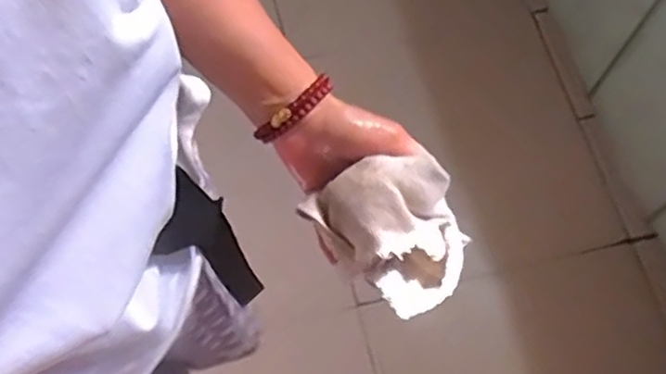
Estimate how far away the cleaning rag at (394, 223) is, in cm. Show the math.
Endpoints: (349, 166), (450, 296)
Real size ≈ 12.6 cm
Apparent size = √((450 - 349)² + (296 - 166)²) = 165 px
Focal length ≈ 700 px
Distance = focal length · real size / apparent size = 700 · 12.6 / 165 = 53.5 cm
